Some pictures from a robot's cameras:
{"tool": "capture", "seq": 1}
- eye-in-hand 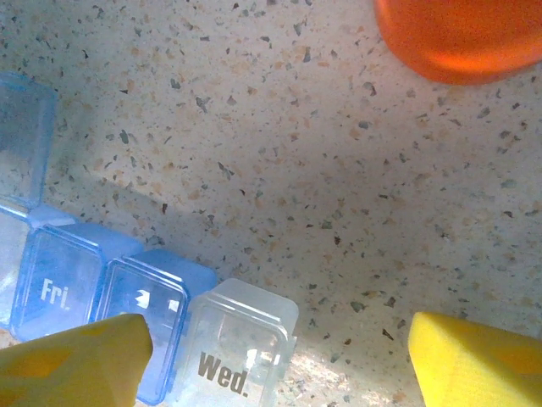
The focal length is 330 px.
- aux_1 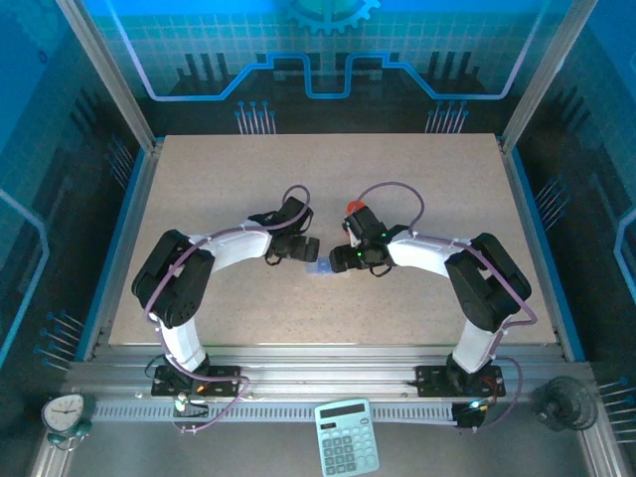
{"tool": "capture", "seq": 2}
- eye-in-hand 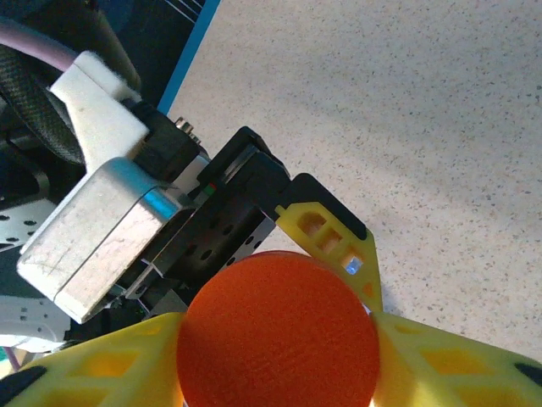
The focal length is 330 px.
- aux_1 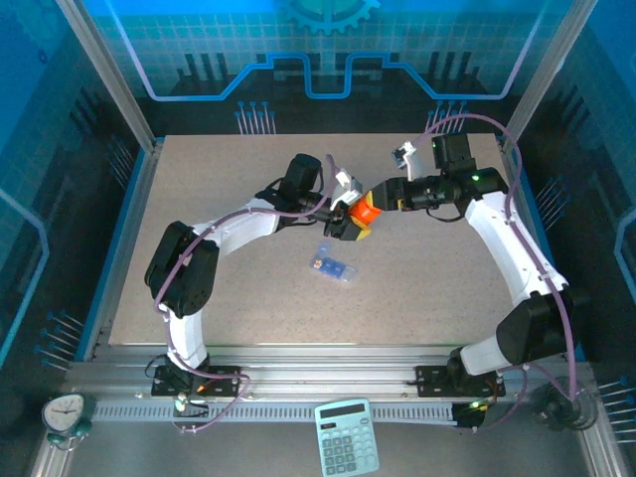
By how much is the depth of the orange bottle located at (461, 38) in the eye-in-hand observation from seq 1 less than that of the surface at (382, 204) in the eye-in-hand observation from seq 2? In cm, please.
27.9
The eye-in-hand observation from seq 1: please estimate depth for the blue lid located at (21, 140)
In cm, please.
12.9
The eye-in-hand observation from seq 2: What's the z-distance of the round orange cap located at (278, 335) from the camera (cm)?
7.8
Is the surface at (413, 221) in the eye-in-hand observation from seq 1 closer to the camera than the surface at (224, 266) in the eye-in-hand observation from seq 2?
yep
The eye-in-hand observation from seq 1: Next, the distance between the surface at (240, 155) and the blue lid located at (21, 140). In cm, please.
9.1
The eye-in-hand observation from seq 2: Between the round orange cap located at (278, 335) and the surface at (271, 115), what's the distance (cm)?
45.5
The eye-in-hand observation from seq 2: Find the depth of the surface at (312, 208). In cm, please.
14.1
